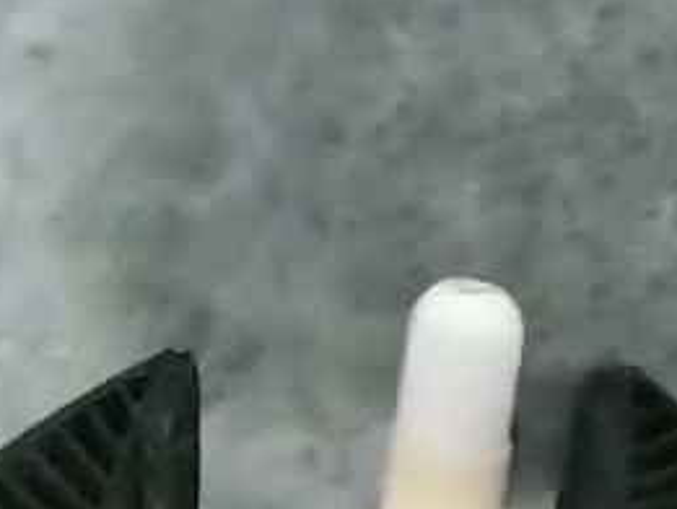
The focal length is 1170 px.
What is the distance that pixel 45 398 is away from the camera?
0.13 meters

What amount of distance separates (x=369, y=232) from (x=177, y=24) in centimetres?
3.0

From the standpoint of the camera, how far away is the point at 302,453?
0.13 metres

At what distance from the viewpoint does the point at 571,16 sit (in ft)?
0.39

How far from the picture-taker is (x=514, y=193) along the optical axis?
0.399ft

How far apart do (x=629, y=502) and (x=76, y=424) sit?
0.05 meters

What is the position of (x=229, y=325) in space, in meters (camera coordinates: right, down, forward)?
(-0.012, 0.008, 0.126)

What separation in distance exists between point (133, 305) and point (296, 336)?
0.02m

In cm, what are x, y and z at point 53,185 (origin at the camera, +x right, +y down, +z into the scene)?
(-3.1, -0.7, 12.5)

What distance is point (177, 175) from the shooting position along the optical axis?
0.12m

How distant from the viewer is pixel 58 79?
123 mm

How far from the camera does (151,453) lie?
108 millimetres

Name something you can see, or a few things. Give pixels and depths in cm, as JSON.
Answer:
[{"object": "white pen", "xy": [442, 473], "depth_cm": 12.1}]

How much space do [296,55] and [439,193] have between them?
2.1 centimetres

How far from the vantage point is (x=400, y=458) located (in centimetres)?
12.3
